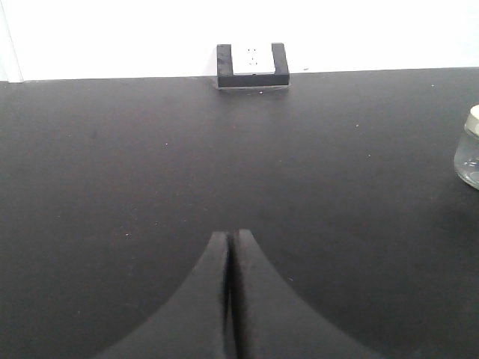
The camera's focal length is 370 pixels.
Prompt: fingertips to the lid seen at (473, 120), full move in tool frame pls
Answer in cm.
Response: right by 26.1cm, down by 2.9cm, forward by 27.6cm

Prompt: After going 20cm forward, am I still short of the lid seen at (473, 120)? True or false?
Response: true

